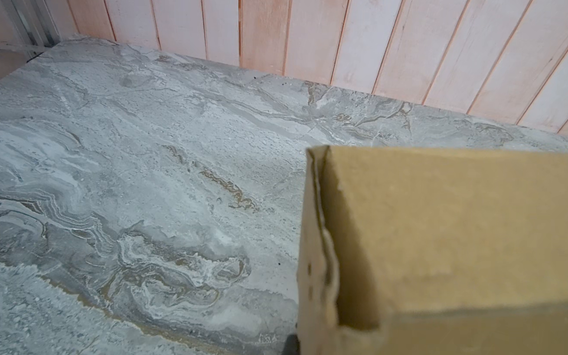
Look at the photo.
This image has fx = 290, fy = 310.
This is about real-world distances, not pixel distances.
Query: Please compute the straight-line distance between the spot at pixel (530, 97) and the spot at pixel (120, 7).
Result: About 587 mm.
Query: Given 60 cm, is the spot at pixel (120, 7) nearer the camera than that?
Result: Yes.
